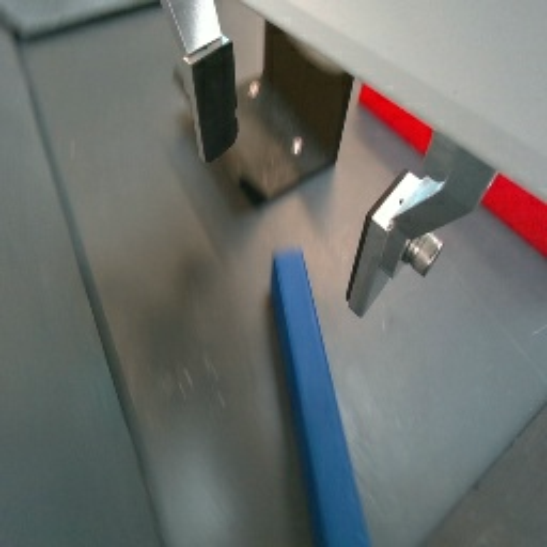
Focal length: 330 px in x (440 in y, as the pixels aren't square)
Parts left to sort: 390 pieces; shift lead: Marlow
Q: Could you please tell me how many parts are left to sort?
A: 390 pieces
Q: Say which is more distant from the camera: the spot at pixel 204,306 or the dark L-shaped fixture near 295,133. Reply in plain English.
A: Ranking the spot at pixel 204,306 and the dark L-shaped fixture near 295,133 by depth, the farther comes out as the dark L-shaped fixture near 295,133.
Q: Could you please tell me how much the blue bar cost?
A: I can't tell its price.
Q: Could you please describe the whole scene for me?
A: Two metal gripper fingers reach in from the top over a smooth grey surface, with a long blue bar lying below them. A dark angled bracket with two fasteners sits near the top, and a red strip is partly visible behind a pale panel at the upper right.
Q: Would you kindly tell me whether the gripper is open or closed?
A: The gripper is open.
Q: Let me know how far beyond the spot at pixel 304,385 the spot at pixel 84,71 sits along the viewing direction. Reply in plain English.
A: Behind the spot at pixel 304,385, at a greater camera distance, sits the spot at pixel 84,71, by 173 mm.
